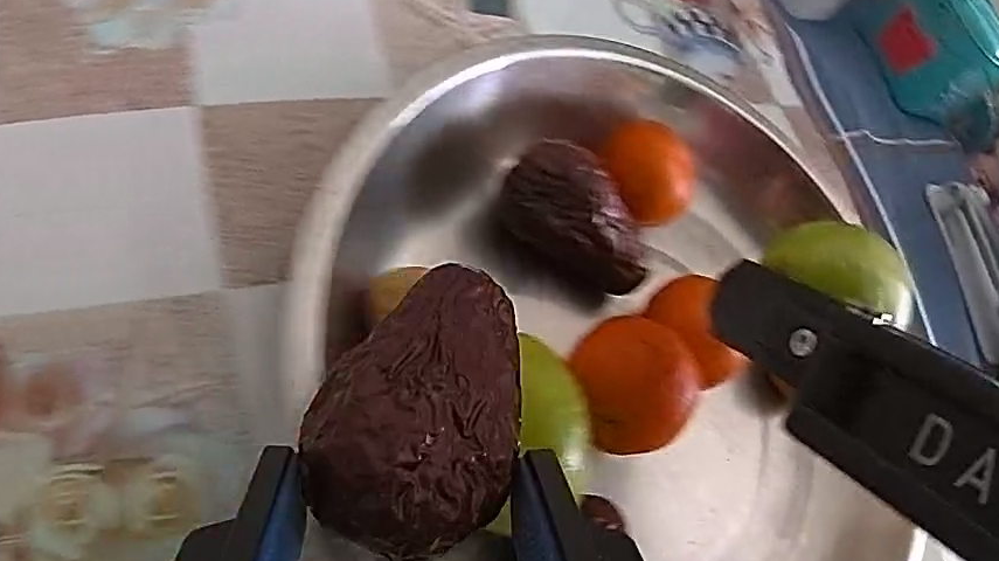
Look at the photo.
Moving the steel bowl at (x=741, y=517) over to the wrinkled brown fruit at (x=410, y=427) requires a horizontal shift in the frame to the left.
The large orange at (x=637, y=374), when compared with the wrinkled brown fruit at (x=410, y=427) in the photo, sits on the right.
Against the steel bowl at (x=741, y=517), in depth from the camera, the wrinkled brown fruit at (x=410, y=427) is closer.
Relative to the wrinkled brown fruit at (x=410, y=427), the large orange at (x=637, y=374) in camera depth is farther.
In image terms, the vertical direction the wrinkled brown fruit at (x=410, y=427) must move to reach the steel bowl at (x=741, y=517) is down.
Looking at the image, the large orange at (x=637, y=374) is positioned relative to the steel bowl at (x=741, y=517) in this vertical direction: up.
